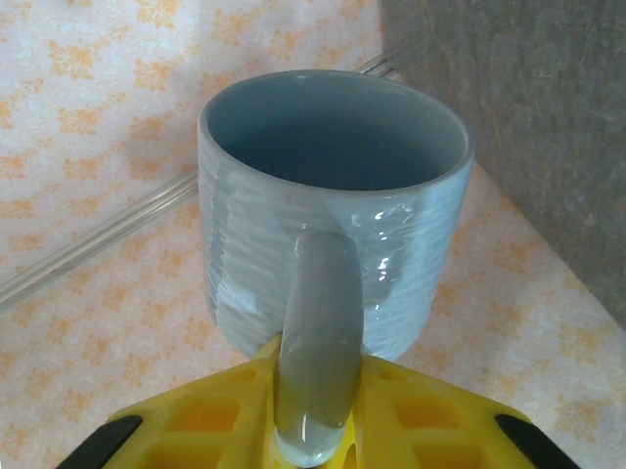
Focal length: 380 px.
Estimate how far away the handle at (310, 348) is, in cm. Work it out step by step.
Actual size ≈ 1.7 cm
Edge pixels: (282, 345), (360, 355)
Size in the image = √((360 − 282)² + (355 − 345)²) = 79 px
Distance = focal length × actual size / size in the image = 380 × 1.7 / 79 = 8.2 cm
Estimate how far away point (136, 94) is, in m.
0.54
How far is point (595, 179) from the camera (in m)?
0.36
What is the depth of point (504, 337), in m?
0.54
